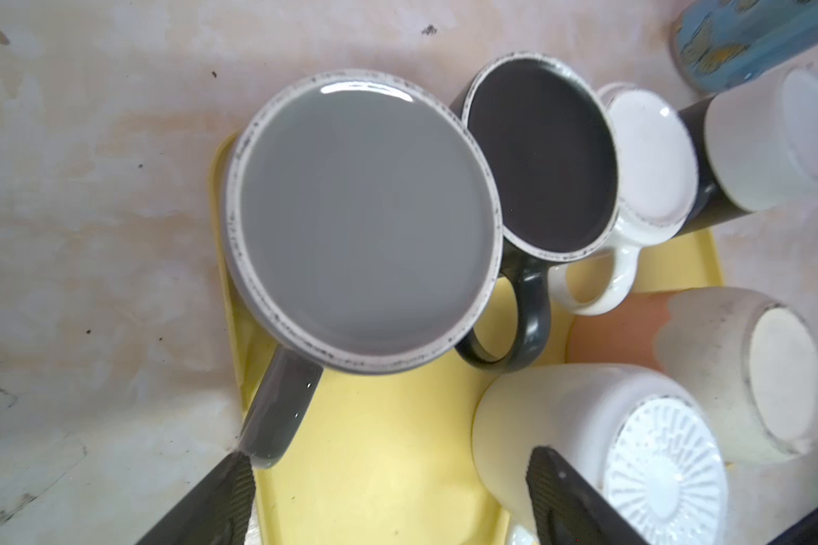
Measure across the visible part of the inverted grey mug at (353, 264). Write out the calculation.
True span ≈ 7.3 cm
Edges: (231, 275), (501, 251)
Span in pixels = √((501 − 231)² + (275 − 251)²) = 271 px
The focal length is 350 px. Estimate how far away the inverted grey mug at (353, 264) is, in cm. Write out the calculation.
Distance from the camera = focal length × true span / span in pixels = 350 × 7.3 / 271 = 9.4 cm
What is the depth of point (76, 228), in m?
0.17
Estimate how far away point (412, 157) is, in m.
0.10
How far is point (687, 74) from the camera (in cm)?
33.3
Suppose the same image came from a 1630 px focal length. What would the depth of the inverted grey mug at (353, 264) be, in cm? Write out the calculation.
Distance from the camera = focal length × true span / span in pixels = 1630 × 7.3 / 271 = 43.9 cm
